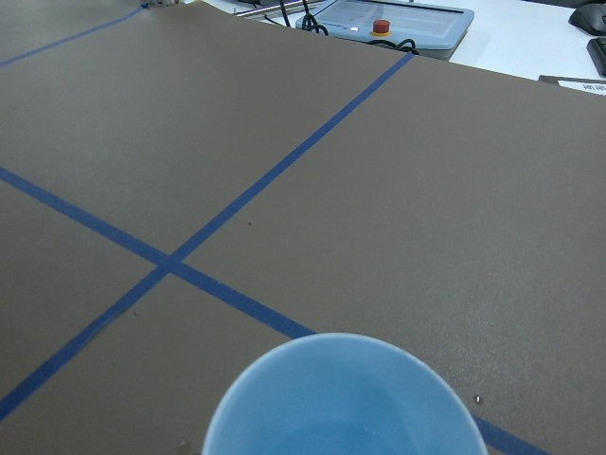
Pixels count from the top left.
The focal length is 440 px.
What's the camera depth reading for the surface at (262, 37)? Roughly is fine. around 57 centimeters
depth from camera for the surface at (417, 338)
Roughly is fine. around 24 centimeters
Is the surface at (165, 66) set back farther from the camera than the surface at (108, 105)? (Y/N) Y
